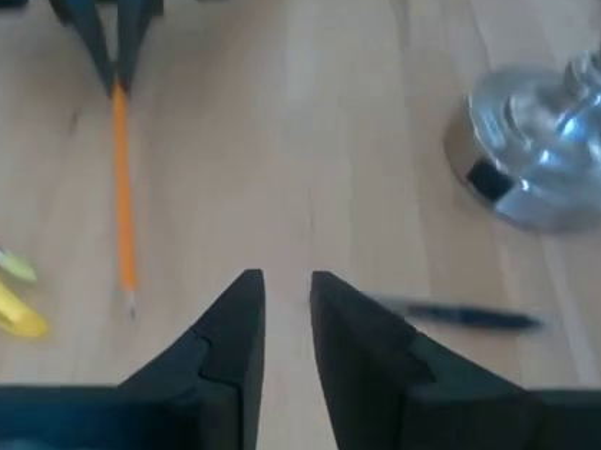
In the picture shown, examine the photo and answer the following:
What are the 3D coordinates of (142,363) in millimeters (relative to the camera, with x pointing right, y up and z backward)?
(-80, -70, -225)

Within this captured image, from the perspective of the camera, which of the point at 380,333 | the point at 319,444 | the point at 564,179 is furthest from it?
the point at 564,179

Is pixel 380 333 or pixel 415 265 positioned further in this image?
pixel 415 265

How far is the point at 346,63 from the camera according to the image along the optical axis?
0.374 meters

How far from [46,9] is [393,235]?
0.313 meters

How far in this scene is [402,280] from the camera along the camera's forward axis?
0.284 metres

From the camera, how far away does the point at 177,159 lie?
295mm

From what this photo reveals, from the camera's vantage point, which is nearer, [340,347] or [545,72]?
[340,347]

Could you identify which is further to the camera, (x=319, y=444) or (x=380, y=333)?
(x=319, y=444)

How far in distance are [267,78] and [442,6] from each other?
0.652ft

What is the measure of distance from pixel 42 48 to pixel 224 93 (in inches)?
5.48

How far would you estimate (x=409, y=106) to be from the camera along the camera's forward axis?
362 millimetres

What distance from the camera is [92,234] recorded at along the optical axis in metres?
0.255

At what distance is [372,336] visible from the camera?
3.04 inches

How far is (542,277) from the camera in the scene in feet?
1.006

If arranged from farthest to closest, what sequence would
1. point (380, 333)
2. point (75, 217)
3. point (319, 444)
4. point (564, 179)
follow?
point (564, 179), point (75, 217), point (319, 444), point (380, 333)

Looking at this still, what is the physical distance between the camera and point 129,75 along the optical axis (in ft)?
0.958

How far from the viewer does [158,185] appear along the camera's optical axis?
282 millimetres

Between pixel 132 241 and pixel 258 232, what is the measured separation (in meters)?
0.074

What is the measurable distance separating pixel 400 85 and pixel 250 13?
13.7cm

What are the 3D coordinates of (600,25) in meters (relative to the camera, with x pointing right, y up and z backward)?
(0.278, 0.187, -0.470)

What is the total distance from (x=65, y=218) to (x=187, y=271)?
3.12 inches

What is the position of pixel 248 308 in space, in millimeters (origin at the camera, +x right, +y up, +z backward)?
(-10, -15, -85)
